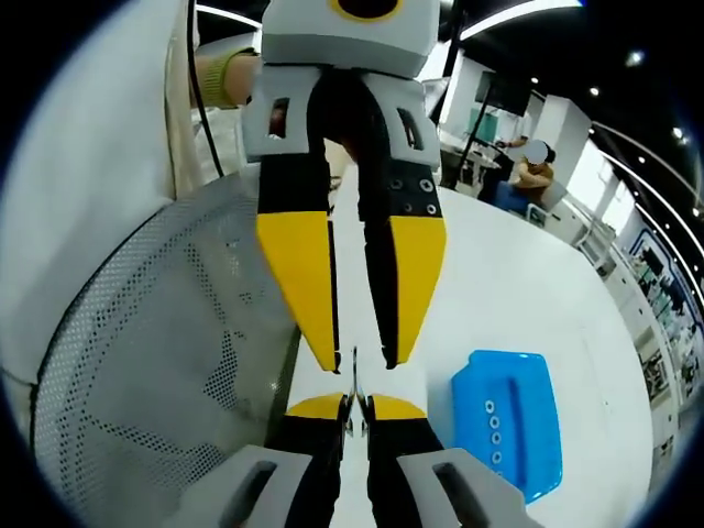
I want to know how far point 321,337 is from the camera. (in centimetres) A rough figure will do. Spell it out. Six centimetres
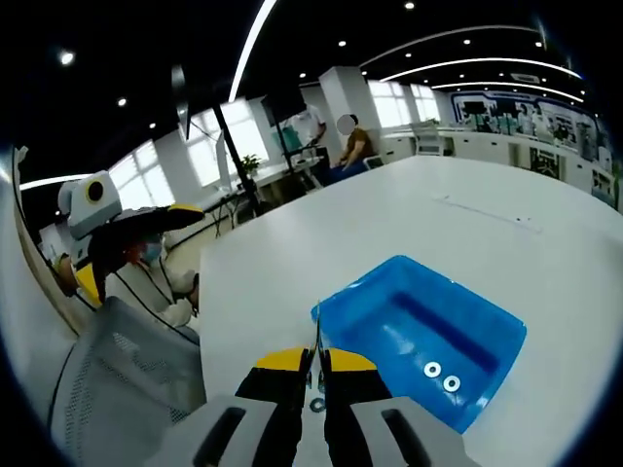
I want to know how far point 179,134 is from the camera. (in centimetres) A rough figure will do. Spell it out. Two hundred ninety-four centimetres
